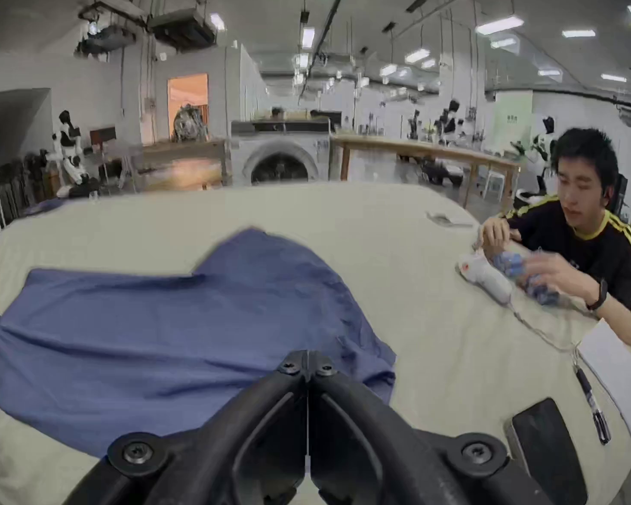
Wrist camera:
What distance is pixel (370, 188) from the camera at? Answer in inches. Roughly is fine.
Approx. 36 inches

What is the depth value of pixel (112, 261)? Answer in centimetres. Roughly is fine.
Approx. 39 centimetres

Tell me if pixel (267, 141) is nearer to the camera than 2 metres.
Yes

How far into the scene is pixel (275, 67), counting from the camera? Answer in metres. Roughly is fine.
Approx. 6.08 metres

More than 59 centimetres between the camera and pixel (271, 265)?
No

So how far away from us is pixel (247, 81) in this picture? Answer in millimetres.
Approx. 5447 millimetres

